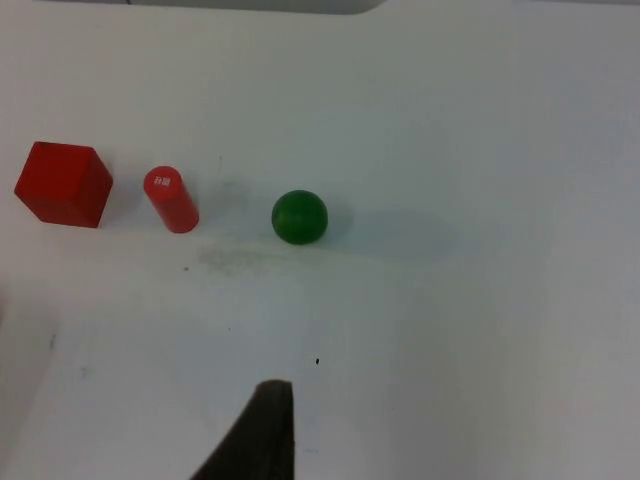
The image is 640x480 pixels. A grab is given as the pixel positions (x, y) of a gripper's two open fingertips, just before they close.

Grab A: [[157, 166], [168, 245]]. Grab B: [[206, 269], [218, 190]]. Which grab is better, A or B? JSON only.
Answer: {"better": "A", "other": "misses"}

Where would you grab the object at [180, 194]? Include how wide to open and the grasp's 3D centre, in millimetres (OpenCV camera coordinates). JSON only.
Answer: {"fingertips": [[143, 216], [202, 189]], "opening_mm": 50, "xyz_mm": [-115, -43, 483]}

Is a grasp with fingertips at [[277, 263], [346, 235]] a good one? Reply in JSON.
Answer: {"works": false, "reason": "slips"}

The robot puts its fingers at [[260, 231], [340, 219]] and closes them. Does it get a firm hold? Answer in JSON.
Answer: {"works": true}

